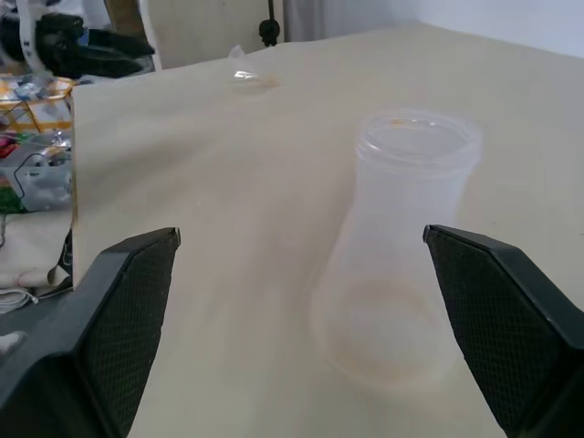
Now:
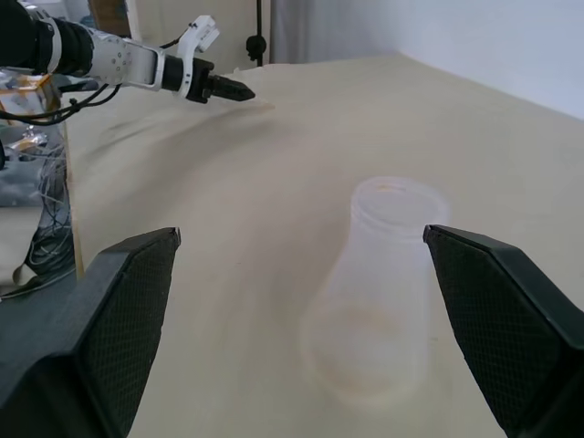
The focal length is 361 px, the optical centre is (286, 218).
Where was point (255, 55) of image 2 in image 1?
[268, 40]
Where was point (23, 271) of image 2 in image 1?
[57, 272]
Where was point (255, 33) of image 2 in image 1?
[267, 17]
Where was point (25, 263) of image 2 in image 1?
[58, 264]
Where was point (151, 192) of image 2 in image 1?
[152, 172]
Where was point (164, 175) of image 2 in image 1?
[166, 155]
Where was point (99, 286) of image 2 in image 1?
on the gripper
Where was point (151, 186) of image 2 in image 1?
[151, 167]
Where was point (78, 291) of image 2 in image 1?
on the gripper
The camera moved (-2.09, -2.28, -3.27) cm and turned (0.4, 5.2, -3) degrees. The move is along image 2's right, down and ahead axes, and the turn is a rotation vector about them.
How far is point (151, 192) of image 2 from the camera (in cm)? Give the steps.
Match in image 1: (152, 172)
Lens distortion: small
Corrected for the turn = (152, 172) rotated by (-0.4, -5.2, 3) degrees = (116, 165)
Parallax in x = 116 - 151 = -35 px
Pixels from centre = 116 - 286 = -170 px
Depth = (focal length * move right - pixels from centre * move ahead) / parallax = (361 * (-2.09) - (-170) * (-3.27)) / (-35) = (-754.49 - 555.9) / (-35) = -1310.39 / (-35) = 37.4 cm
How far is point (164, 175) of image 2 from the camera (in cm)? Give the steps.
Match in image 1: (166, 155)
Lens distortion: small
Corrected for the turn = (166, 155) rotated by (-0.4, -5.2, 3) degrees = (132, 148)
Parallax in x = 132 - 164 = -32 px
Pixels from centre = 132 - 286 = -154 px
Depth = (focal length * move right - pixels from centre * move ahead) / parallax = (361 * (-2.09) - (-154) * (-3.27)) / (-32) = (-754.49 - 503.58) / (-32) = -1258.07 / (-32) = 39.3 cm
